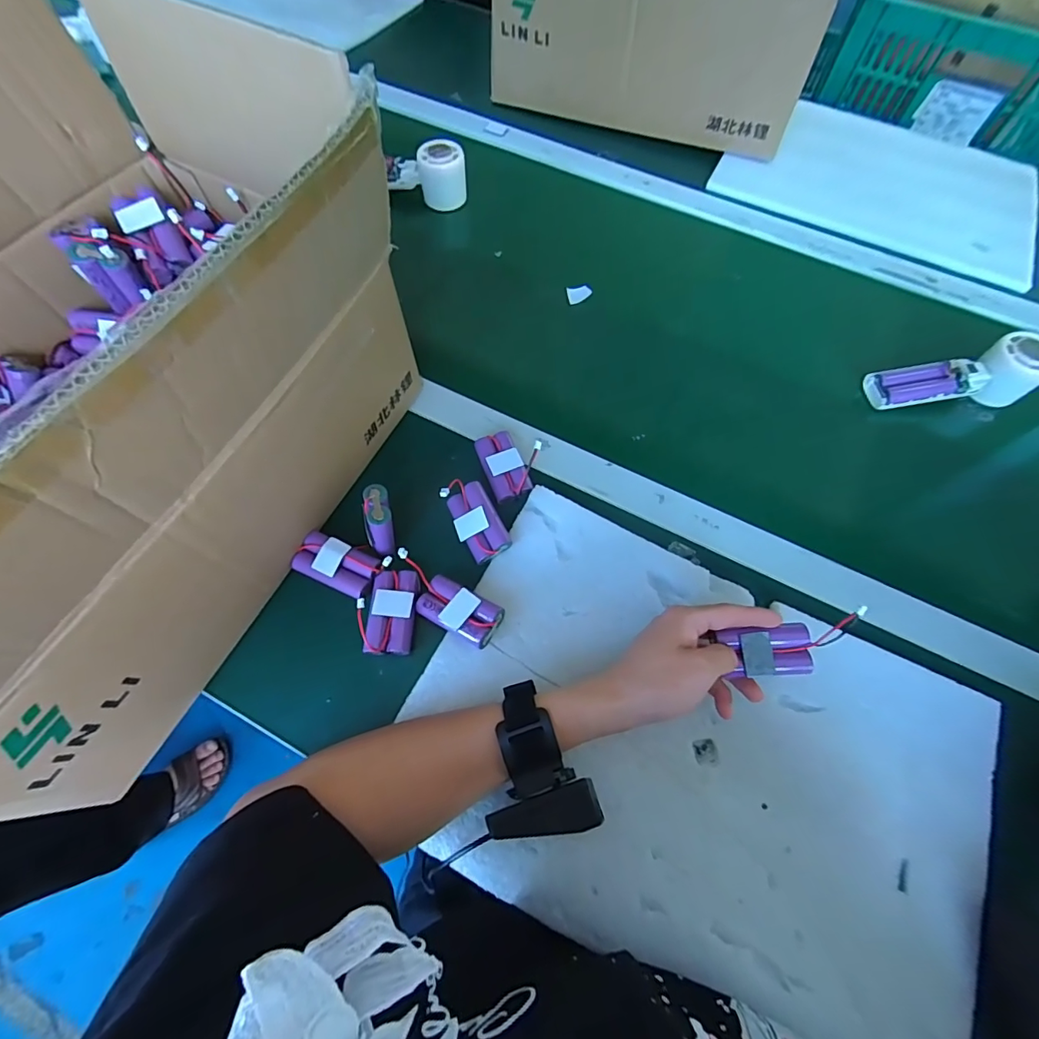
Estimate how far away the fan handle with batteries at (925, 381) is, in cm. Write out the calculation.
Edges: (863, 394), (987, 374)
Physical size ≈ 13.0 cm
Size in the image = √((987 − 863)² + (394 − 374)²) = 126 px
Focal length ≈ 480 px
Depth = focal length × physical size / size in the image = 480 × 13.0 / 126 = 49.5 cm
